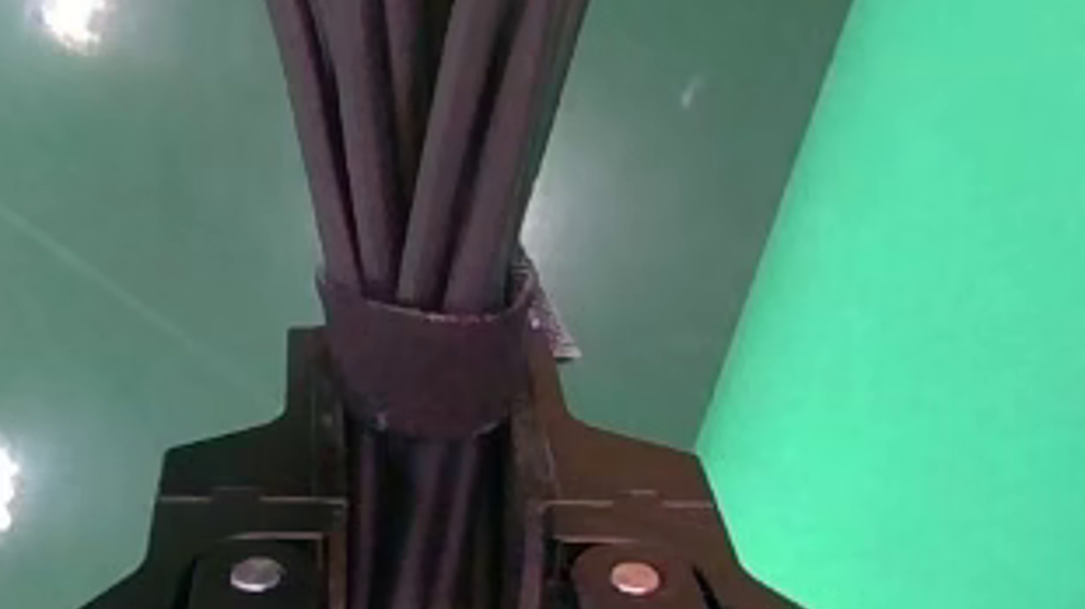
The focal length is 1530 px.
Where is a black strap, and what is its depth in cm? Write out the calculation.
Pixel: (428, 369)
Edges: (334, 361), (526, 351)
Span in the image = sqrt((526 - 334)^2 + (361 - 351)^2) = 192 px
True span: about 1.8 cm
Distance from the camera = focal length * true span / span in the image = 1530 * 1.8 / 192 = 14.3 cm
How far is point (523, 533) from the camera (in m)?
0.141
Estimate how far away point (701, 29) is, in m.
0.424
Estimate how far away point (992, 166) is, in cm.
37.6
